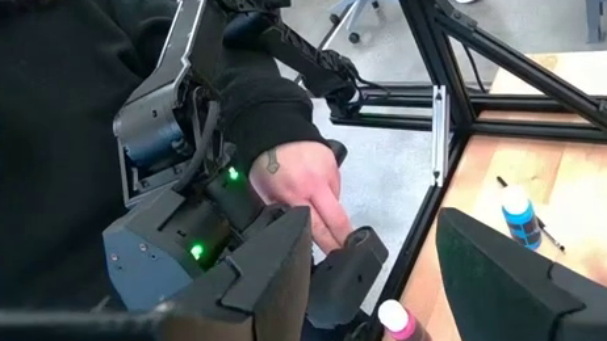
Input: Would the gripper still be short of the white cap seen at (394, 318) after advancing 7 inches in the direction it points?
Output: Yes
Input: gripper to the white cap seen at (394, 318): go left or go right? Tell me briefly.
Output: Should be right.
